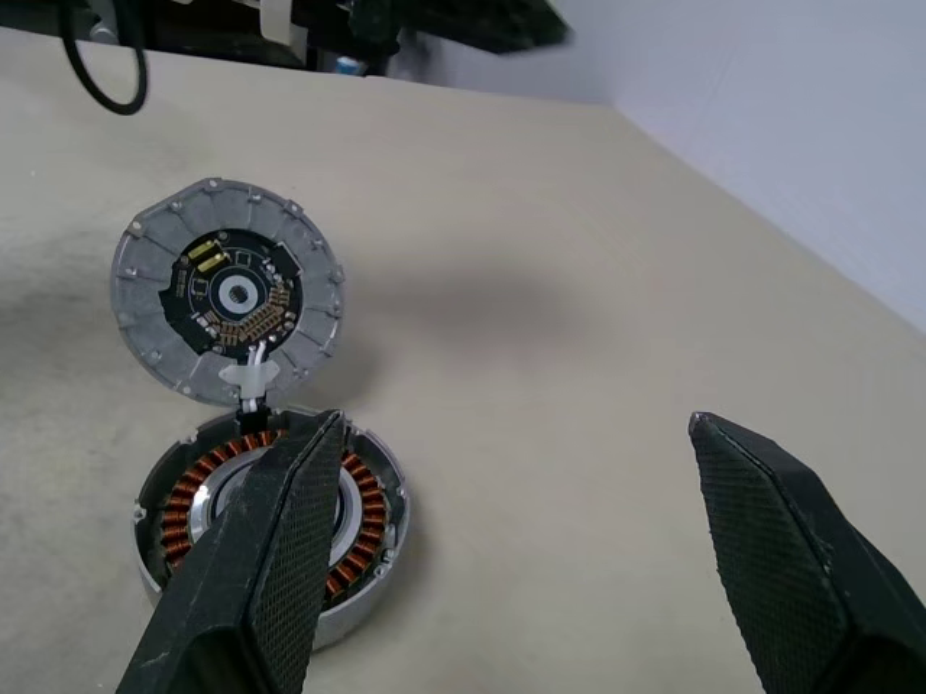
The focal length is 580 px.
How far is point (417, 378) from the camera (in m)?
0.289
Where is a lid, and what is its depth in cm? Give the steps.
Location: (226, 281)
Edge pixels: (155, 204), (297, 381)
Size in pixels = √((297 − 155)² + (381 − 204)²) = 227 px
True size ≈ 8.2 cm
Distance = focal length × true size ÷ size in pixels = 580 × 8.2 ÷ 227 = 21.0 cm
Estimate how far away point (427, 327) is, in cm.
32.1
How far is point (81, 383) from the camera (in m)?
0.245
